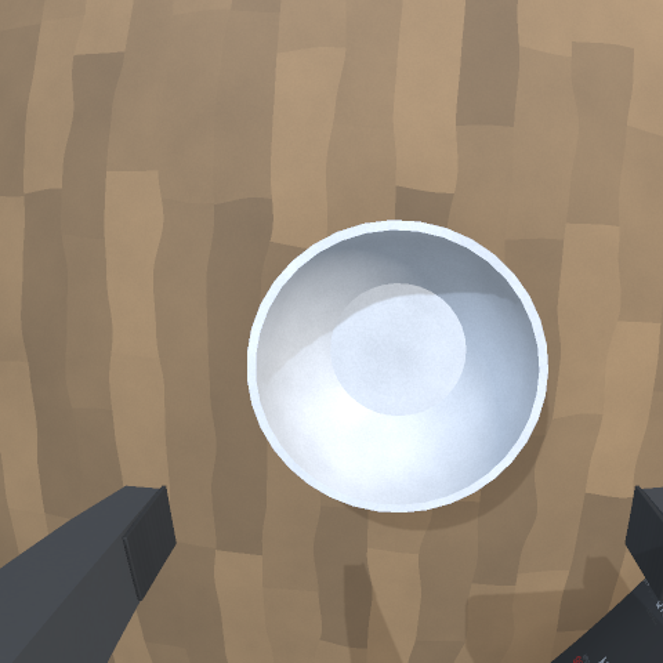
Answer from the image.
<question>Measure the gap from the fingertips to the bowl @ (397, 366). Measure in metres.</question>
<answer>0.120</answer>
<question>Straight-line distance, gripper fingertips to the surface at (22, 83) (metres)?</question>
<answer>0.239</answer>
